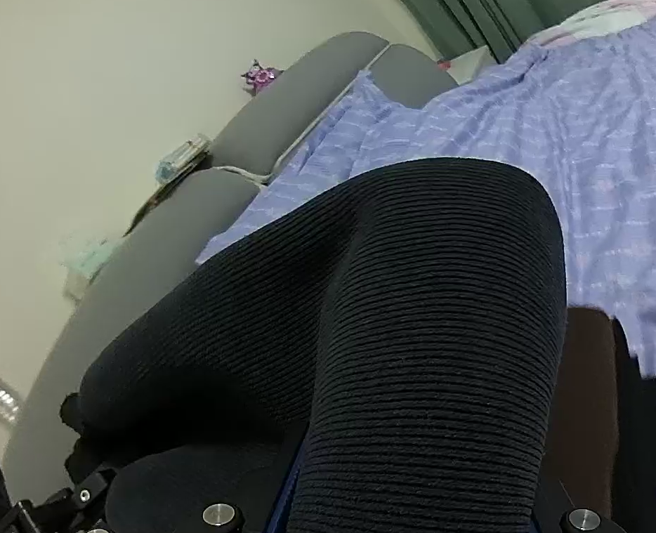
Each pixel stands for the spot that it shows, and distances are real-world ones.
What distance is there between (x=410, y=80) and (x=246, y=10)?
2.191 ft

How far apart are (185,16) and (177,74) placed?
245mm

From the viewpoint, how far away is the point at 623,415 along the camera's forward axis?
0.880ft

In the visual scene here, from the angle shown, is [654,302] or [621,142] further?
[621,142]

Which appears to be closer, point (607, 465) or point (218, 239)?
point (607, 465)

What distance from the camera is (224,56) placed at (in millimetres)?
1283

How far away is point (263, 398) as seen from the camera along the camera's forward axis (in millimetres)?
125

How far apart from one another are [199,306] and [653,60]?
1079 mm

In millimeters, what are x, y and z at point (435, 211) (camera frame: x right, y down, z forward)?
(26, -14, 103)

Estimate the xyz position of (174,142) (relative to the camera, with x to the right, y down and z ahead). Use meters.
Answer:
(-0.436, -0.351, 1.134)

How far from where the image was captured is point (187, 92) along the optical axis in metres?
1.183

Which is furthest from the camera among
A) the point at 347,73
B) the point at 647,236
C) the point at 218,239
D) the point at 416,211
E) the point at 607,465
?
the point at 347,73

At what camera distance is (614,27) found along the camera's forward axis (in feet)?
3.353

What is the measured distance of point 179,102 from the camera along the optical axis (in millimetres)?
1158

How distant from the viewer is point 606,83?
76.0 cm

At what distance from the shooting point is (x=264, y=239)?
12.5 centimetres

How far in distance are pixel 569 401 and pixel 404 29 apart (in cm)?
223.2

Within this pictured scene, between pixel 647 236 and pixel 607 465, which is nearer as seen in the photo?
pixel 607 465

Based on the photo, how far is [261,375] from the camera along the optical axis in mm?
124

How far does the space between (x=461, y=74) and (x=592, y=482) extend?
1.828m

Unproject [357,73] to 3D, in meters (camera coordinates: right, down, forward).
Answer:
(0.070, -0.582, 1.218)

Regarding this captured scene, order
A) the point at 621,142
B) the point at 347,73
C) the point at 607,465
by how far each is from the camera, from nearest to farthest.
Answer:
1. the point at 607,465
2. the point at 621,142
3. the point at 347,73

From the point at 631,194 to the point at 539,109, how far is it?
1.271ft
